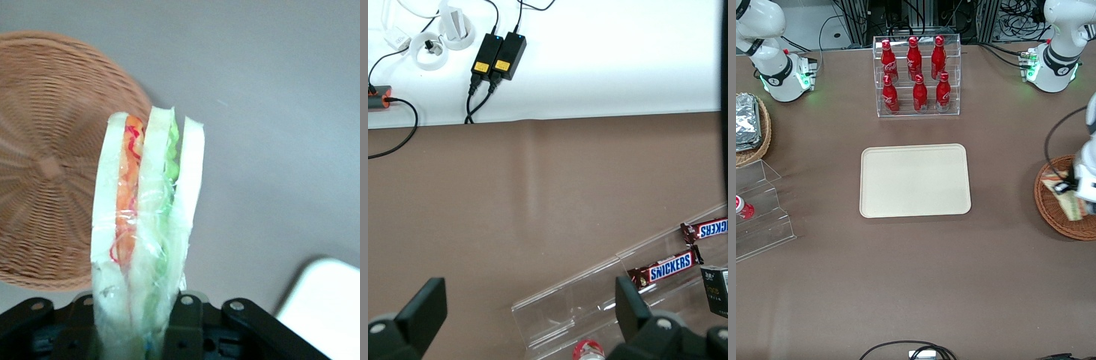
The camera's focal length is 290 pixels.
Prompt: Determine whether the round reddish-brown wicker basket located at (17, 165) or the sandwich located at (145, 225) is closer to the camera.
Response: The sandwich.

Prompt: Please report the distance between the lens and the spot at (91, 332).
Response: About 9.0 centimetres.

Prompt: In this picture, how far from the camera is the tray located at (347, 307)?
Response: About 39.8 centimetres.

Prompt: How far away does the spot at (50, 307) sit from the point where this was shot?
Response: About 11.0 centimetres.

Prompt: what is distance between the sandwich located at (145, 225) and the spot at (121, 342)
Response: About 4.0 centimetres.

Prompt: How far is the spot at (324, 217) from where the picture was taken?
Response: About 37.5 centimetres.

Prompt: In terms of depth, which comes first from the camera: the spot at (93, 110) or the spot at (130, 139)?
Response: The spot at (130, 139).

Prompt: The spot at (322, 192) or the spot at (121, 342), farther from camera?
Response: The spot at (322, 192).

